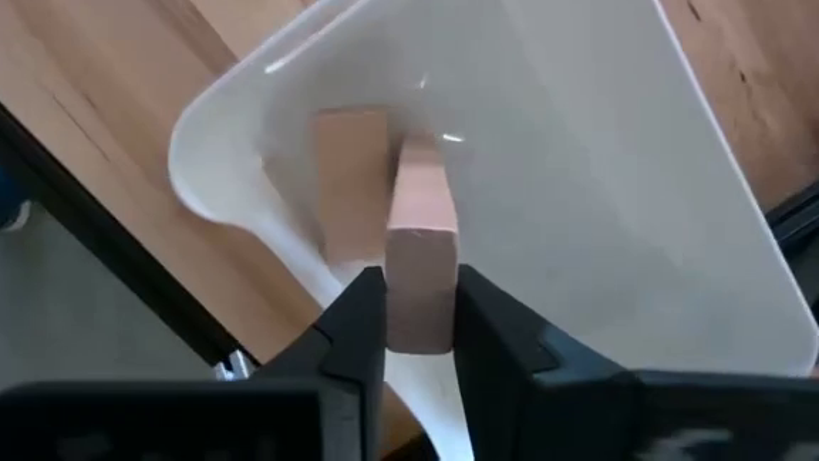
Image vertical correction to aim the jaws at the light wood block at (423,269)	up
